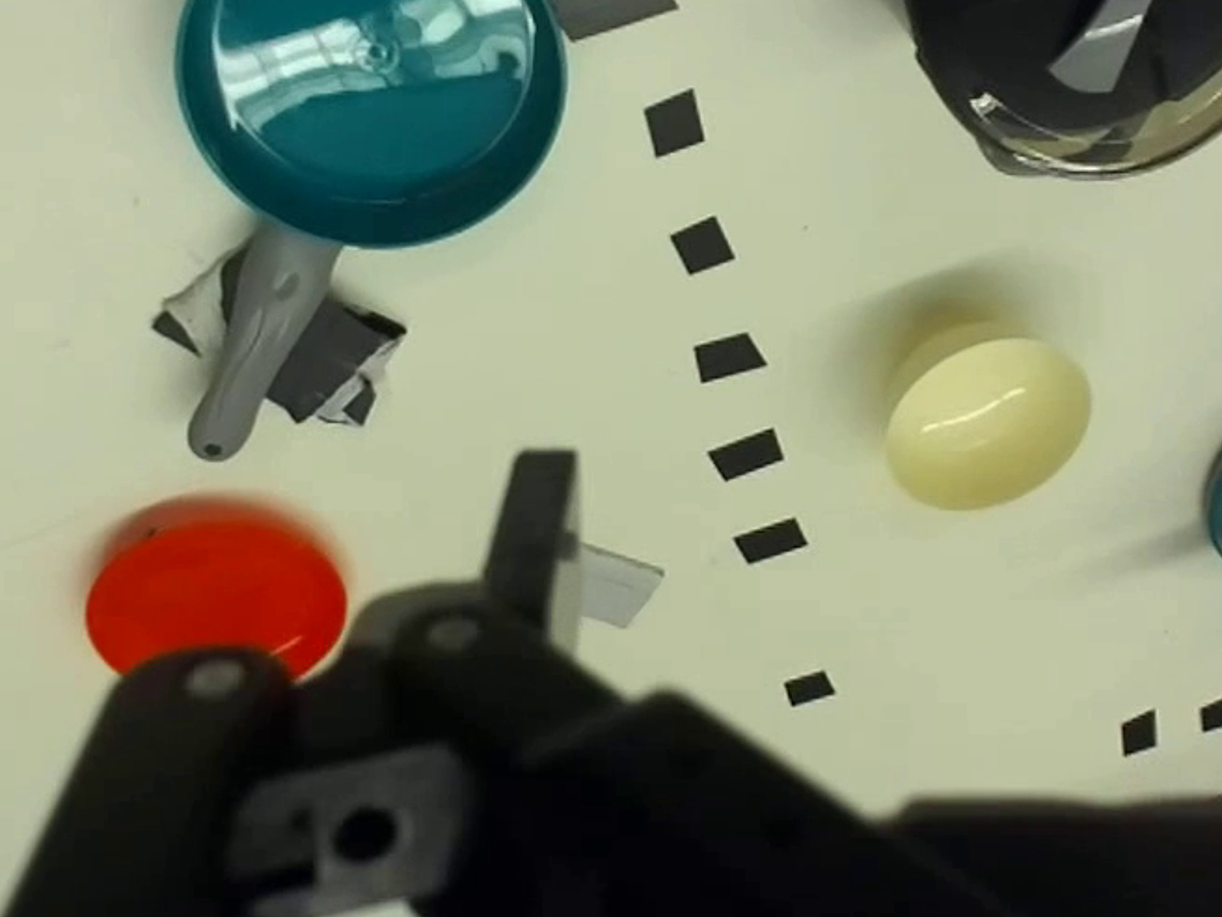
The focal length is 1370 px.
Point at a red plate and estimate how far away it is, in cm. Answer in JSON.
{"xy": [215, 586], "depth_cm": 51.7}
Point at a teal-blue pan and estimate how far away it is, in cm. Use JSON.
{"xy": [373, 64], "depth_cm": 42.4}
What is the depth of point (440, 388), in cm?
50.2
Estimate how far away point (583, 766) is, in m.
0.092
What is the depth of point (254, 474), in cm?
50.8
